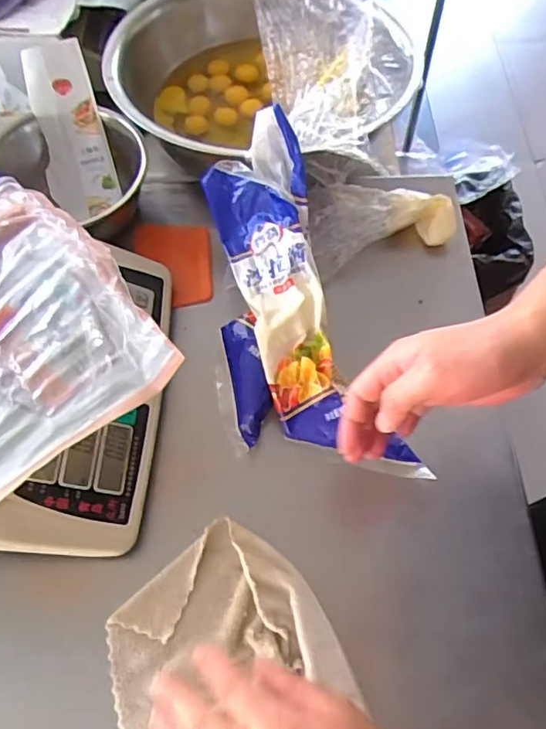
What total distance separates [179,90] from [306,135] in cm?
29.3

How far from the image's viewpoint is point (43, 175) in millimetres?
742

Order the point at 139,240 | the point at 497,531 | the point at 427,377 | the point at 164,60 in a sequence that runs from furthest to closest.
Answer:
the point at 164,60, the point at 139,240, the point at 497,531, the point at 427,377

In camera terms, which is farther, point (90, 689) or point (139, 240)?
point (139, 240)

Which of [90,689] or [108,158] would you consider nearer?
[90,689]

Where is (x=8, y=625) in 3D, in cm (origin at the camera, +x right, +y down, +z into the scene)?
(-28.6, 28.2, 61.2)

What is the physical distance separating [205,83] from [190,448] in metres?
0.55

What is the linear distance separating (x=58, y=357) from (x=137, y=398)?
82mm

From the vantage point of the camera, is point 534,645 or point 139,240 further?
point 139,240

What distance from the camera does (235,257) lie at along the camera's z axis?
0.64 m

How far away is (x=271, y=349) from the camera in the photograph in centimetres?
59.3

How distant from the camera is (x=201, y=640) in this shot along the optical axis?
514 millimetres

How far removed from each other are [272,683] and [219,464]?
245mm

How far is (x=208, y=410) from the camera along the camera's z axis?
0.62 meters

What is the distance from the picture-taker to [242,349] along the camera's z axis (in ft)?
2.03

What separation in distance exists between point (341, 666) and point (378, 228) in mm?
485

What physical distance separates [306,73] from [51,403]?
550 millimetres

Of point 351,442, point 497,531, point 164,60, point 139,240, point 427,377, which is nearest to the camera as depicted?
point 427,377

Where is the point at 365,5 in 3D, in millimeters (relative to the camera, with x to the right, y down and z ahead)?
(127, -491, 794)

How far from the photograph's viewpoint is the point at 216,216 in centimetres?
65.2

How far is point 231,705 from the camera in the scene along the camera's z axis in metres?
0.38

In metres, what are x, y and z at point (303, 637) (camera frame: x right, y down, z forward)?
(0.027, 0.237, 0.489)

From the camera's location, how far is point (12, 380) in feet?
1.59
